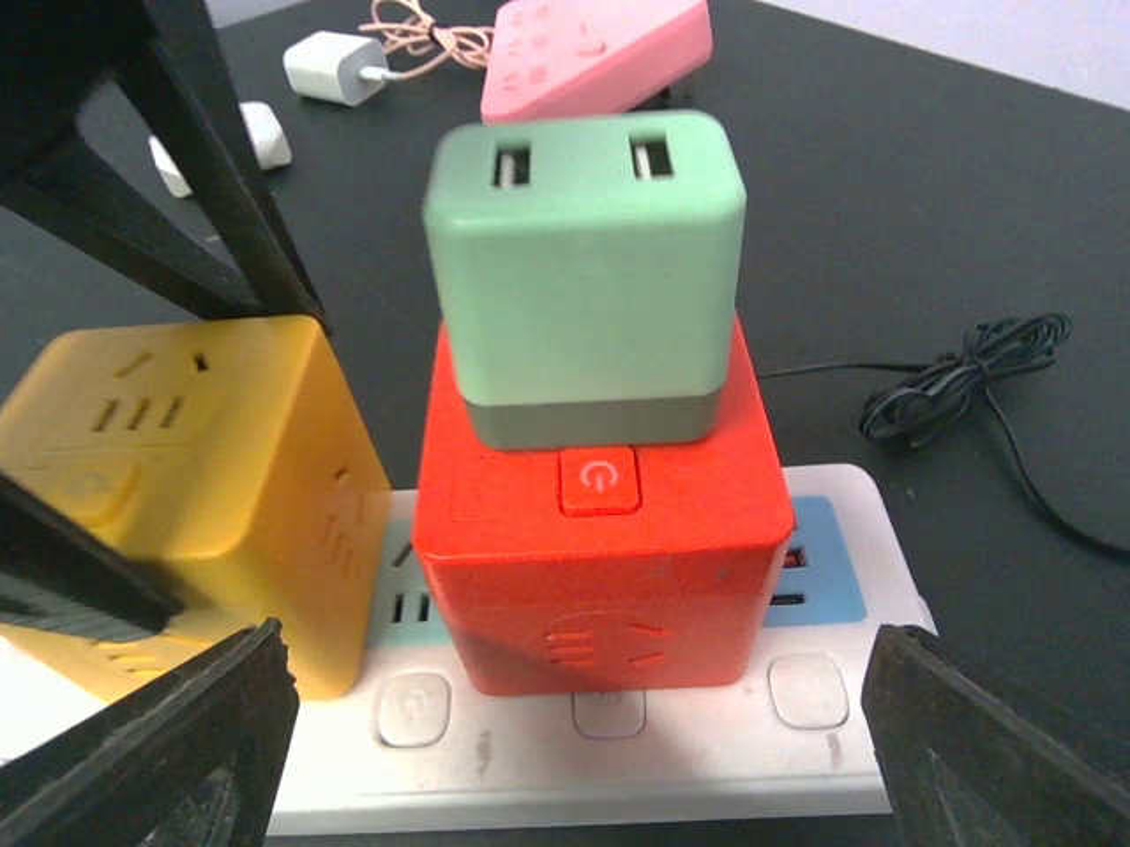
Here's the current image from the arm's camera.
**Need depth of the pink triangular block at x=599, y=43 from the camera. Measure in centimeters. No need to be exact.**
Depth: 34 cm.

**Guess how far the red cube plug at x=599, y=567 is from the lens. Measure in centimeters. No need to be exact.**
Estimated at 11 cm.

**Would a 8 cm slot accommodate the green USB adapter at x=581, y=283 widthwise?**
Yes.

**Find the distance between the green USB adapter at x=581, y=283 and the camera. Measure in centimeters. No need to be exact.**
It's 9 cm away.

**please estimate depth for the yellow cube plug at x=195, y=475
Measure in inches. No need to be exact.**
Close to 5 in.

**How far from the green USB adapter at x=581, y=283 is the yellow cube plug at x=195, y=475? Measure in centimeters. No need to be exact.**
~7 cm

